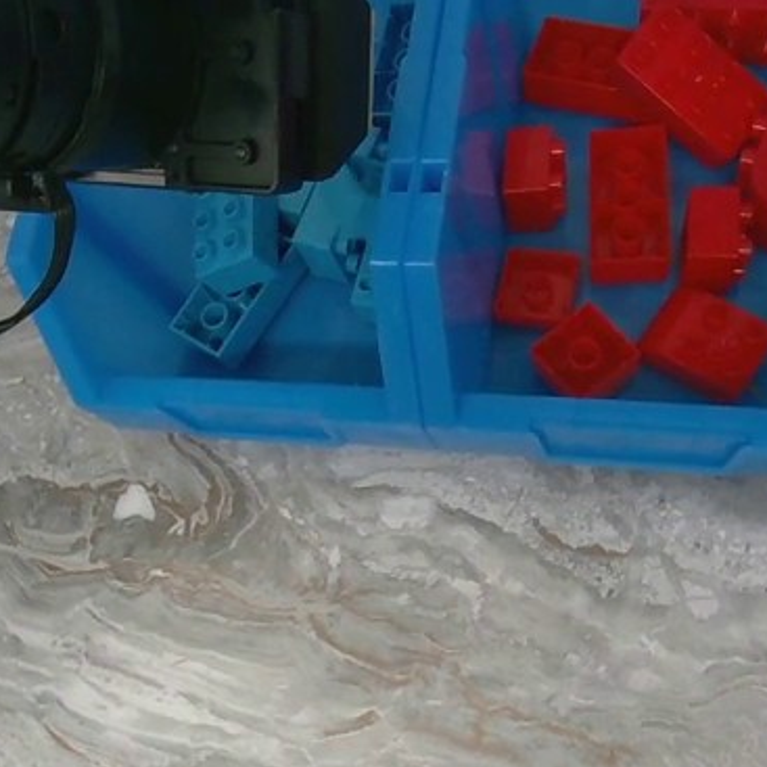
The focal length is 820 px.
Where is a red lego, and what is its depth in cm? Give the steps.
Pixel: (630, 199)
Edge pixels: (630, 128), (630, 281)
Size in pixels = 281 − 128 = 153 px
True size ≈ 6.7 cm
Depth = focal length × true size / size in pixels = 820 × 6.7 / 153 = 35.9 cm
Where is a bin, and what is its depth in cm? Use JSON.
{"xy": [600, 435], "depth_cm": 29.6}
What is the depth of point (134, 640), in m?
0.37
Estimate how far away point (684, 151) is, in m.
0.36
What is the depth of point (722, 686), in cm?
30.9
